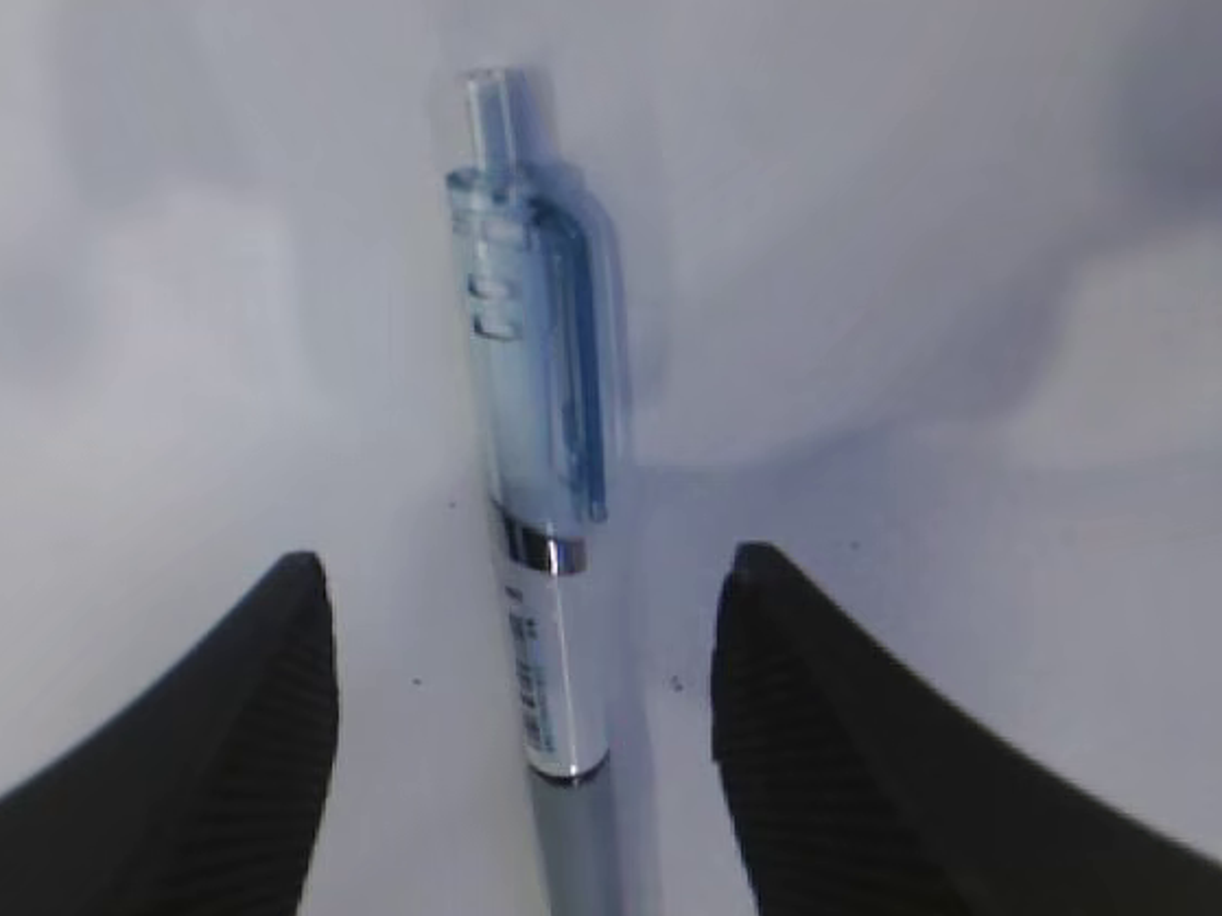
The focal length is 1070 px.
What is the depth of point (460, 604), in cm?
15.1
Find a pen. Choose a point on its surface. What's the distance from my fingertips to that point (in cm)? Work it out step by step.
Where the fingertips would meet: pixel (516, 579), depth ~ 12.1 cm
Pen: pixel (519, 248), depth ~ 12.4 cm
Forward = object depth - fingertip depth = 12.4 - 12.1 = 0.3 cm
Right of the fingertips ~ 0.0 cm
Down from the fingertips ~ -3.8 cm
Straight-line distance = sqrt(forward**2 + right**2 + down**2) = sqrt(0.3**2 + 0.0**2 + (-3.8)**2) = 3.8 cm
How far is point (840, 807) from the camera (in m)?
0.080
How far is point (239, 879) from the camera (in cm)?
8.5
